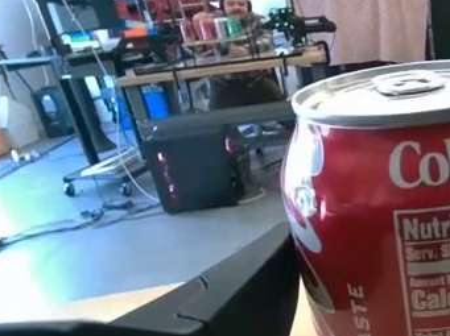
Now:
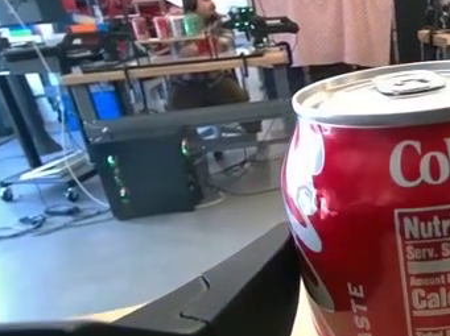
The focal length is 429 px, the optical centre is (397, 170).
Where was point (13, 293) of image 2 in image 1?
[74, 281]
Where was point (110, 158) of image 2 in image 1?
[159, 155]
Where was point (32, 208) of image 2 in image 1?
[91, 203]
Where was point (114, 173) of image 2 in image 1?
[163, 169]
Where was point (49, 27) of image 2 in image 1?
[105, 32]
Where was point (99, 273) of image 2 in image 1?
[151, 263]
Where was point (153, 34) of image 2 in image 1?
[199, 37]
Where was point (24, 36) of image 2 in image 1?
[83, 41]
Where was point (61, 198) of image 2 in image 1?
[116, 193]
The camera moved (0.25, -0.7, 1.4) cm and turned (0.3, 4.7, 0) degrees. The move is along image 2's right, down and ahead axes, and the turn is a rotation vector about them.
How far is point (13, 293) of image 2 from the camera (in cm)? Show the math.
Match in image 1: (74, 281)
Lens distortion: too large to triangulate
Depth by eye: about 192.2 cm
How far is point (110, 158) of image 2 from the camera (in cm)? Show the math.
Match in image 1: (159, 155)
Lens distortion: too large to triangulate
Depth by eye: about 240.7 cm
